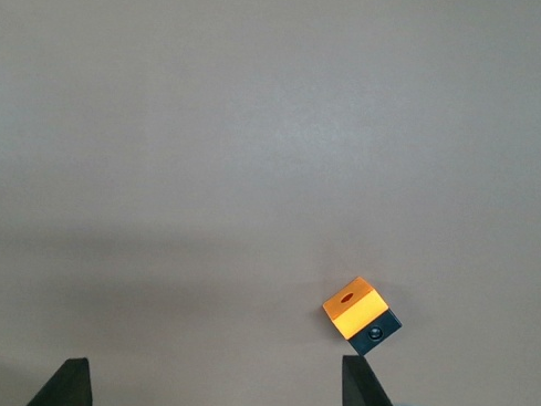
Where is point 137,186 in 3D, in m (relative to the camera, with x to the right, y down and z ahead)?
(-0.195, -0.024, 0.616)

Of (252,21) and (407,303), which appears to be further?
(407,303)

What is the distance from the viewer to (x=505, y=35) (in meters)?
0.637

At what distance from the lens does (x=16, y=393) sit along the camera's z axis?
626 millimetres

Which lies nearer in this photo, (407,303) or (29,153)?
(29,153)

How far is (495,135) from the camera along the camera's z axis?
647 millimetres

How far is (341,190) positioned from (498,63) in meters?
0.293

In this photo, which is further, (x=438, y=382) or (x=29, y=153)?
(x=438, y=382)

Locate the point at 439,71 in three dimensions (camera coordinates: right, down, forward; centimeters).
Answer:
(24.4, -19.1, 63.5)

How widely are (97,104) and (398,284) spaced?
1.698ft

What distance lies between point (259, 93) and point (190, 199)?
0.183 metres

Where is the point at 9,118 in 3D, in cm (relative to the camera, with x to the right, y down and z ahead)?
(-37.9, -12.2, 59.6)

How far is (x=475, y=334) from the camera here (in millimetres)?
668

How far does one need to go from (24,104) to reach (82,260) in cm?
24.1

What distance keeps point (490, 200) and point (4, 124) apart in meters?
0.723

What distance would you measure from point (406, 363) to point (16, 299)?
0.600 meters

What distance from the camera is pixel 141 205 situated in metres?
0.619

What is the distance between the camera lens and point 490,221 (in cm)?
65.7

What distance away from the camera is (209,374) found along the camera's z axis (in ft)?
2.118

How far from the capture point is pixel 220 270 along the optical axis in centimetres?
63.4

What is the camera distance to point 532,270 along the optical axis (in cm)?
66.7
